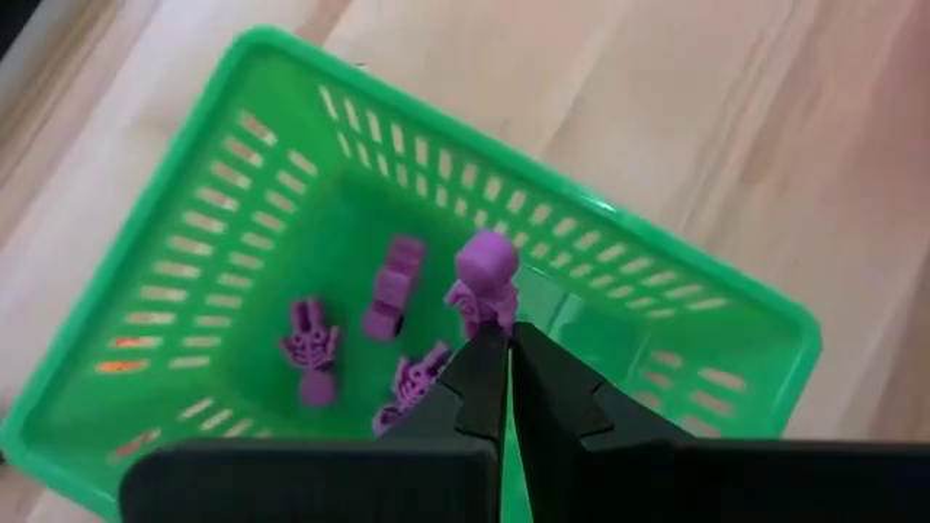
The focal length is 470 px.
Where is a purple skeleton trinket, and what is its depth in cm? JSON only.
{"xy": [483, 292], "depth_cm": 10.4}
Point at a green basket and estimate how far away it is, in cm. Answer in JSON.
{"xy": [317, 166], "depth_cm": 15.4}
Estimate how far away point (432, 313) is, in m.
0.16
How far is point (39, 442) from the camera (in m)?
0.11
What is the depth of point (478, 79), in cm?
16.3
